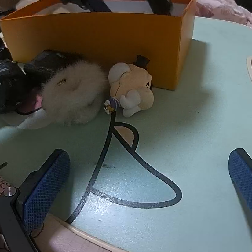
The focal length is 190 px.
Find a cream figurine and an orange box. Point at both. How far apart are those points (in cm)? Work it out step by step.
Cream figurine: at (132, 85), depth: about 14.4 cm
Orange box: at (100, 36), depth: about 15.1 cm
Difference across the image: about 5.1 cm
Depth difference = 15.1 - 14.4 = 0.7 cm
Total distance = sqrt(difference across the image^2 + depth difference^2) = sqrt(5.1^2 + 0.7^2) = 5.1 cm
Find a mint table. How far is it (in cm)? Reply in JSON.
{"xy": [210, 133], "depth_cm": 14.6}
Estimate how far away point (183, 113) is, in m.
0.162
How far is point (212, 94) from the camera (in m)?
0.179
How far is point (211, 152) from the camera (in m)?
0.134
